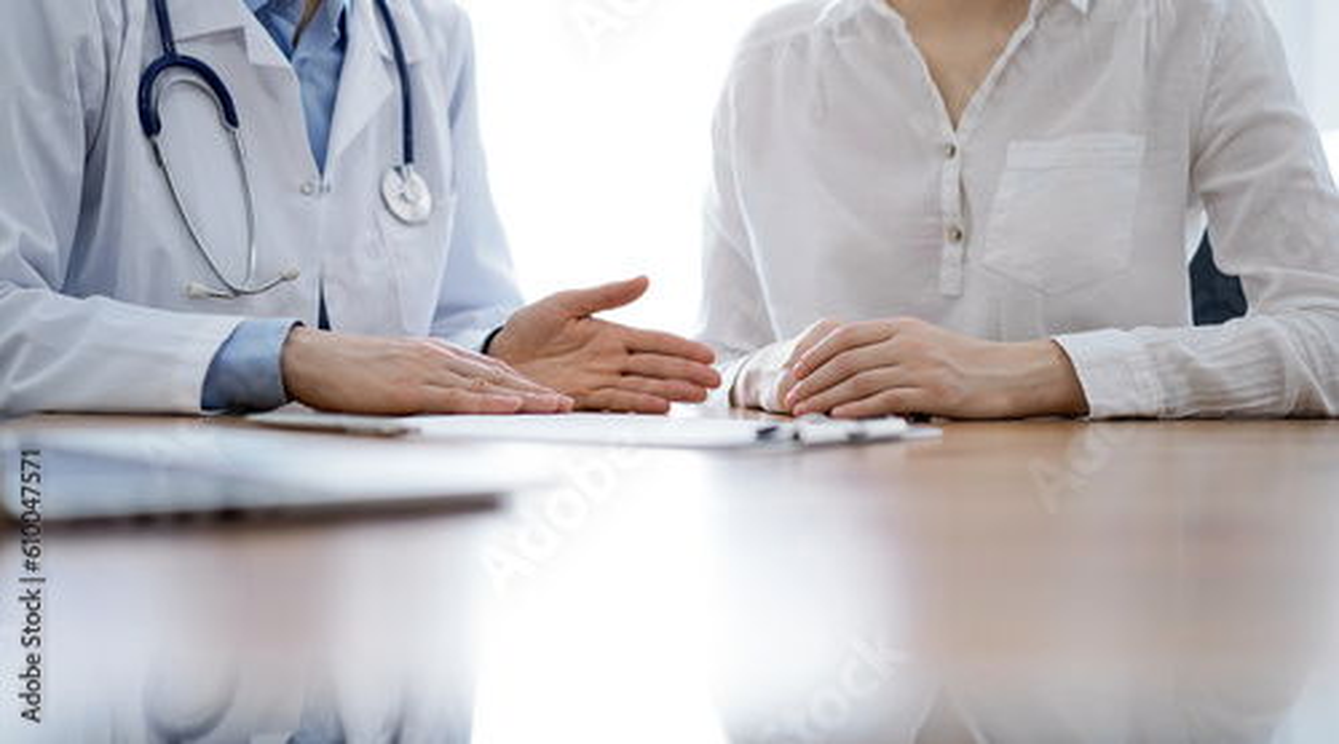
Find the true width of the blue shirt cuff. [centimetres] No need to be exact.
7 cm

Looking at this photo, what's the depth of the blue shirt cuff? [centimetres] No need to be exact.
108 cm

